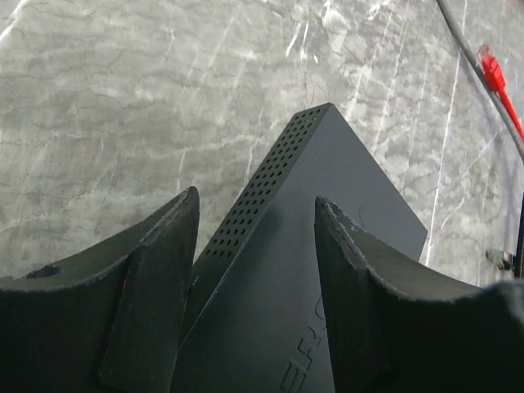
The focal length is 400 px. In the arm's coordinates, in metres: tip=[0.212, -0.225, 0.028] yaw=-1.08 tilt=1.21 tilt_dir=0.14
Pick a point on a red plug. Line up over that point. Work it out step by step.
Red plug: pixel (492, 69)
Where the gripper would land: (245, 205)
Offset right in the picture ≈ 0.270 m
Offset up in the picture ≈ 0.137 m
Picture right, in the arm's axes = (cos(yaw), sin(yaw)) = (cos(-1.08), sin(-1.08)) = (0.471, -0.882)
Picture up, in the arm's axes = (-sin(yaw), cos(yaw)) = (0.882, 0.471)
Move = offset right · picture right + offset up · picture up = 0.270 · (0.471, -0.882) + 0.137 · (0.882, 0.471) = (0.248, -0.174) m
Goal = tip + move = (0.212, -0.225) + (0.248, -0.174) = (0.460, -0.399) m
Distance to move = √(0.248² + (-0.174)²) = 0.303 m
Lined up to begin with (within 0.02 m)? 0.303 ≥ 0.02, so no
